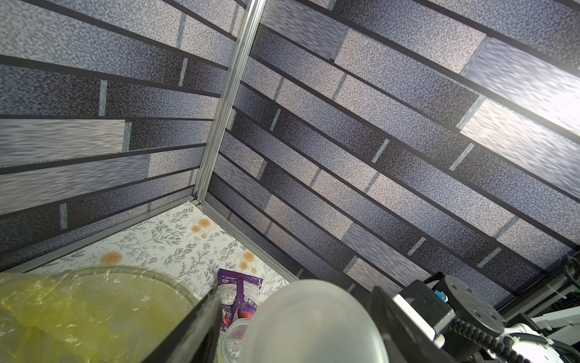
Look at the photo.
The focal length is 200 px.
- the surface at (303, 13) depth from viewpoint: 56.1 cm
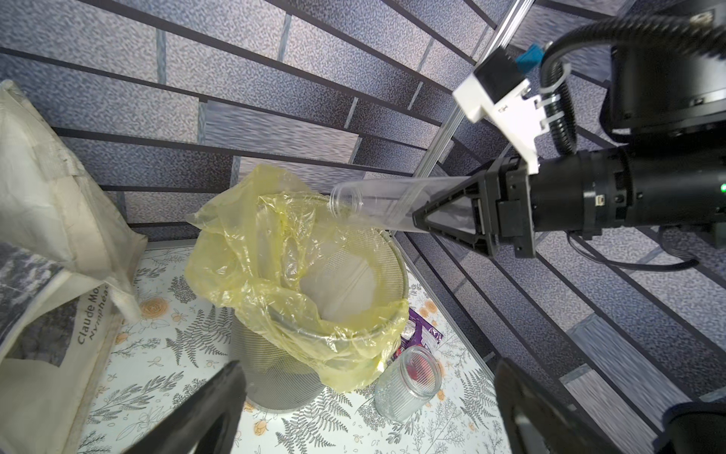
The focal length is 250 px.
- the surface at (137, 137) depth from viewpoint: 42.5 cm
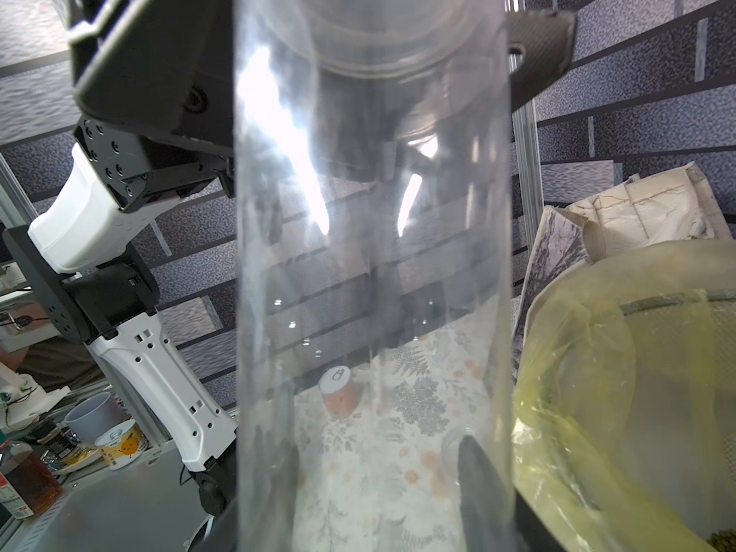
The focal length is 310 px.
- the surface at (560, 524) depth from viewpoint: 12.9 cm
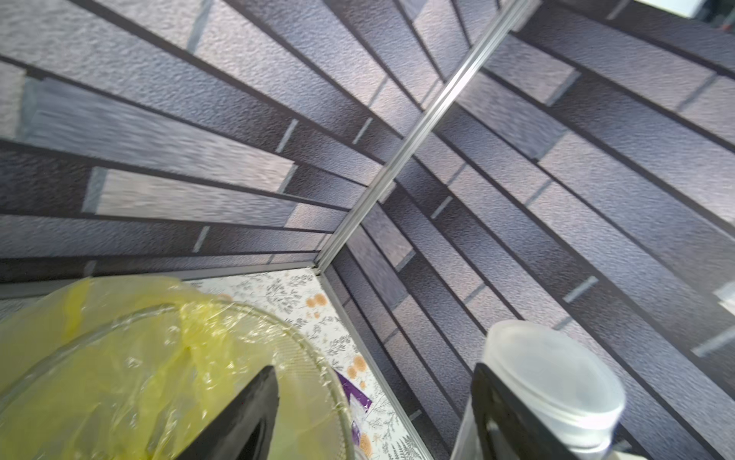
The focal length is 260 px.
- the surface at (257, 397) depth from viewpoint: 7.8 cm
